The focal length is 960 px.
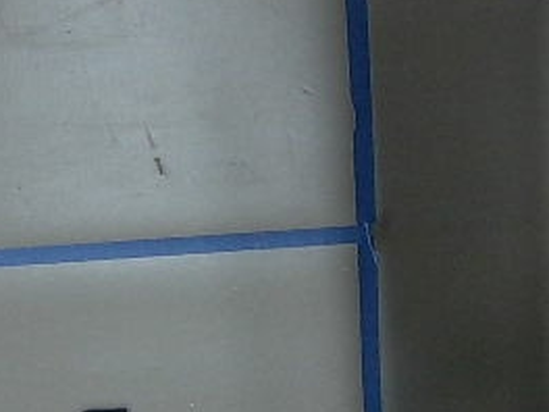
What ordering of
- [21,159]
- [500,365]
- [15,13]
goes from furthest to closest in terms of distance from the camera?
[500,365], [21,159], [15,13]

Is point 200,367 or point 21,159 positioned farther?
point 200,367

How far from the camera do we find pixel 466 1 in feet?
1.469

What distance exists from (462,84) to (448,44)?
2.1 centimetres

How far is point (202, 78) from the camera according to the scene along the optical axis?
46.5 cm

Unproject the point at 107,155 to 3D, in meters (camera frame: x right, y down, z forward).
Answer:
(-0.083, -0.026, 0.481)

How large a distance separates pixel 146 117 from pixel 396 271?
0.152 metres

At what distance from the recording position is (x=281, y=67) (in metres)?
0.462

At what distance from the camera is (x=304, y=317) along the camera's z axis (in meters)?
0.517

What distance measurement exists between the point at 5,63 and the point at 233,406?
221 millimetres

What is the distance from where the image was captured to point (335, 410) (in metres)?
0.539

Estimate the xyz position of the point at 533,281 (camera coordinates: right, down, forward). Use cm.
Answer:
(13.7, 4.0, 50.7)

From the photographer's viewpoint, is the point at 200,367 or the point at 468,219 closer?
the point at 468,219

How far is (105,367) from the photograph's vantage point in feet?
1.741

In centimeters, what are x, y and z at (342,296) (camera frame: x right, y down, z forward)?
(3.6, 4.7, 51.1)

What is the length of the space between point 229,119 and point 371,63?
0.245 feet

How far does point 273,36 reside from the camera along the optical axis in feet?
1.495

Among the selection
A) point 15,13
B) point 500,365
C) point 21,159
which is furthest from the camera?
point 500,365

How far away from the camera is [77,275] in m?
0.509

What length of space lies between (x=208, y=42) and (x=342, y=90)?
6.9cm

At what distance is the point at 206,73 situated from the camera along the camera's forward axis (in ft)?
1.522

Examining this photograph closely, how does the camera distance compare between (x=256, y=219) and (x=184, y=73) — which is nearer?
(x=184, y=73)

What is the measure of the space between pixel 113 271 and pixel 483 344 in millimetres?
201
